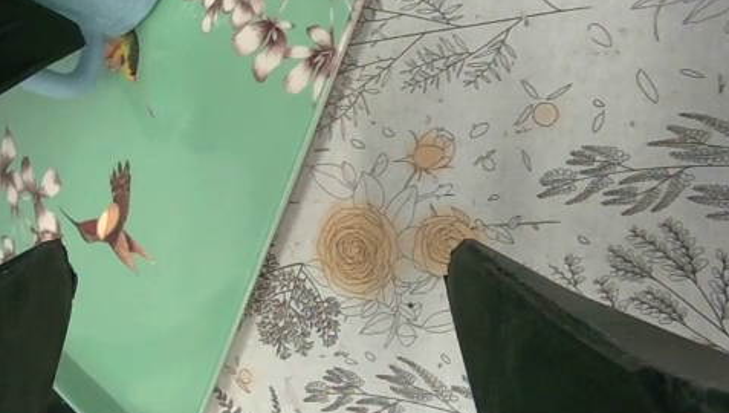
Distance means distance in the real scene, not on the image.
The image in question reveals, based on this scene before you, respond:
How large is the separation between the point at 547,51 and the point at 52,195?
298 millimetres

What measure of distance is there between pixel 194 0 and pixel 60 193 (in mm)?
151

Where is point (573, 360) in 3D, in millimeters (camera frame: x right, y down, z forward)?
(28, 21, 95)

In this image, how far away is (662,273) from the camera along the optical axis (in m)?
0.246

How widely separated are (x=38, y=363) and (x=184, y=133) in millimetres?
231

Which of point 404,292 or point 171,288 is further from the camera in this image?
point 171,288

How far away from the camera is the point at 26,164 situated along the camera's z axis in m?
0.402

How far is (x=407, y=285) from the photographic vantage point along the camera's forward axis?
28.9 cm

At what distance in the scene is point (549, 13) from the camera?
0.852 feet

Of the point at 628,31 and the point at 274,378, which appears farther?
the point at 274,378

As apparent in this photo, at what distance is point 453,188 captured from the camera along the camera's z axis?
10.96 inches

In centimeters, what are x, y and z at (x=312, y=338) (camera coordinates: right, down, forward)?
(-2.5, 6.1, 31.1)

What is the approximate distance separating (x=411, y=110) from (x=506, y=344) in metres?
0.178

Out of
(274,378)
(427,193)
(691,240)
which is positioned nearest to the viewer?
(691,240)

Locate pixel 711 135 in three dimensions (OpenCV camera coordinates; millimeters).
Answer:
(114, -24, 238)

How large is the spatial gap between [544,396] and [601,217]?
161 millimetres

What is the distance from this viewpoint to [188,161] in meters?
0.338

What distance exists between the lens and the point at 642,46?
24.6 cm

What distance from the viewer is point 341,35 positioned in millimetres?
296

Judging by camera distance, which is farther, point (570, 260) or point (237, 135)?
point (237, 135)

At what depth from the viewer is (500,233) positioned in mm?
270

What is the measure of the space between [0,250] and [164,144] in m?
0.167

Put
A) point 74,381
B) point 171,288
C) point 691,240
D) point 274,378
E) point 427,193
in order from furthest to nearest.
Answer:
1. point 74,381
2. point 171,288
3. point 274,378
4. point 427,193
5. point 691,240
